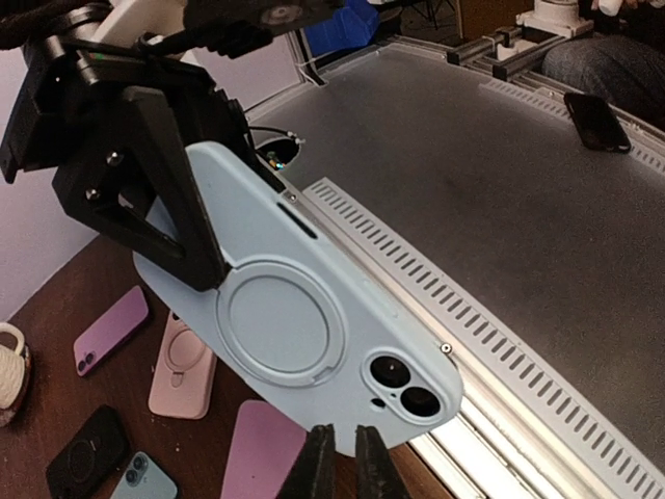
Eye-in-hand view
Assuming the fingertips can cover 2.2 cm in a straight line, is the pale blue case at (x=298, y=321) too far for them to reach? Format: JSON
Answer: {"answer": true}
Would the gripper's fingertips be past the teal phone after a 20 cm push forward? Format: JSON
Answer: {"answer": true}
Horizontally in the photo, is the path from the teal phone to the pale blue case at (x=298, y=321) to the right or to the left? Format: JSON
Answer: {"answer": "right"}
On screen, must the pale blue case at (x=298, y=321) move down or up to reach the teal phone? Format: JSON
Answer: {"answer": "down"}
